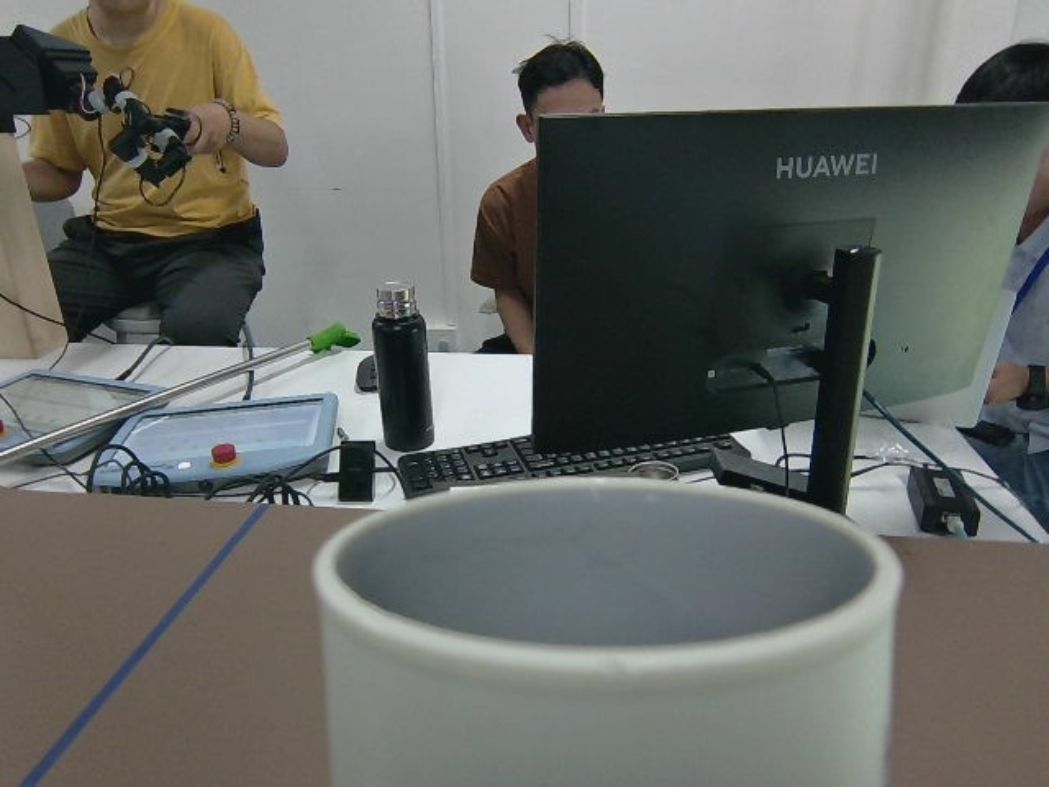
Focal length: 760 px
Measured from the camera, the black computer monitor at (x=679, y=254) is 68.2 centimetres away.
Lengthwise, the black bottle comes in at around 23.2 centimetres.
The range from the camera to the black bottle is 97.4 centimetres.
